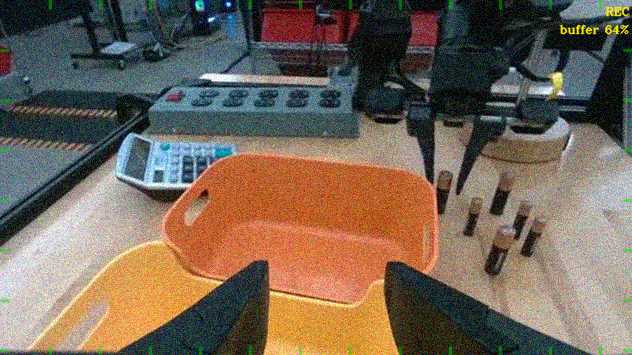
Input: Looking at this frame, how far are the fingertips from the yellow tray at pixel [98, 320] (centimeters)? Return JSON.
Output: {"estimate_cm": 21.9}
